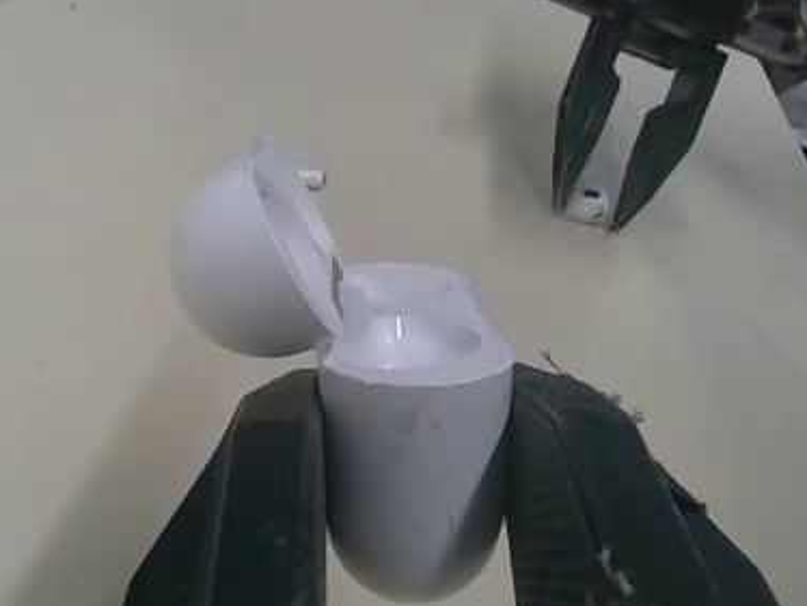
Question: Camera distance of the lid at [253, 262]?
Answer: 86mm.

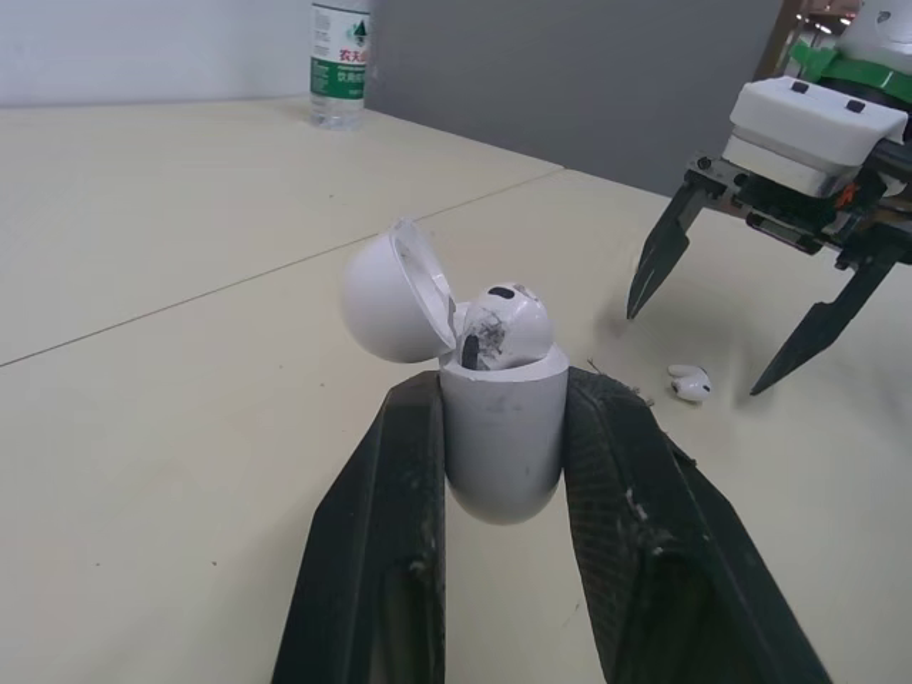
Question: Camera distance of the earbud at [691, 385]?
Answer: 281mm.

